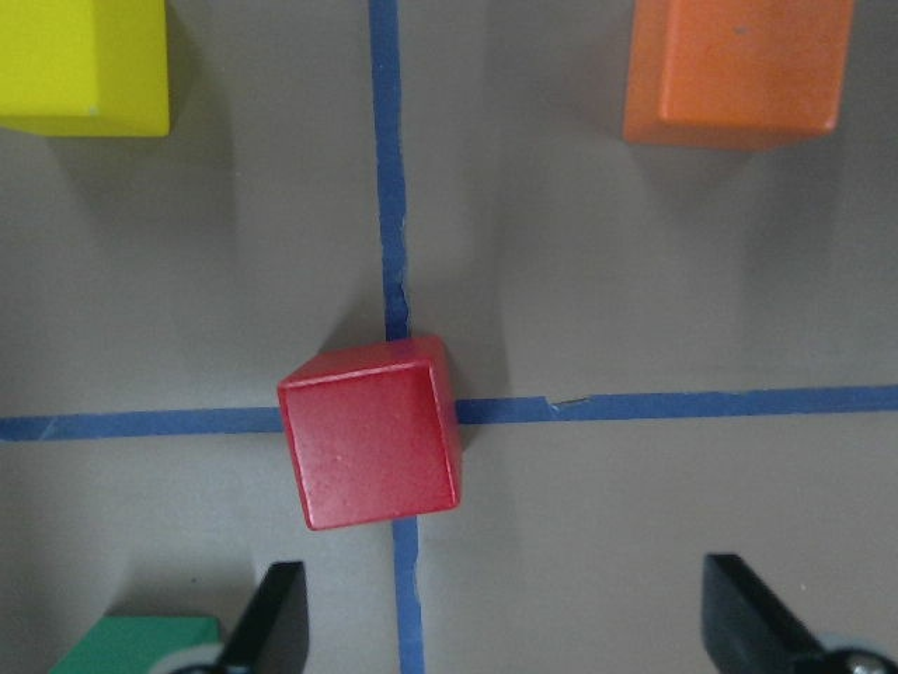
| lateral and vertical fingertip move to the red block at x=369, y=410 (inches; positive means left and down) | [1.4, -1.2] |
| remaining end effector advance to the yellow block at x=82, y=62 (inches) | 1.5 |
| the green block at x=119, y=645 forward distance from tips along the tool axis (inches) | 3.1 |
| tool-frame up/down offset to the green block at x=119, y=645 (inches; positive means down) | 2.7 |
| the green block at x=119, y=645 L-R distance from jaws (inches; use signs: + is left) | 5.4 |
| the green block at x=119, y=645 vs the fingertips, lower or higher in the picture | lower |
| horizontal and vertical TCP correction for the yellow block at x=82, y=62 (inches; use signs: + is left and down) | [4.6, -5.2] |
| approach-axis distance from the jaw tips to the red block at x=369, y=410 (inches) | 1.6 |
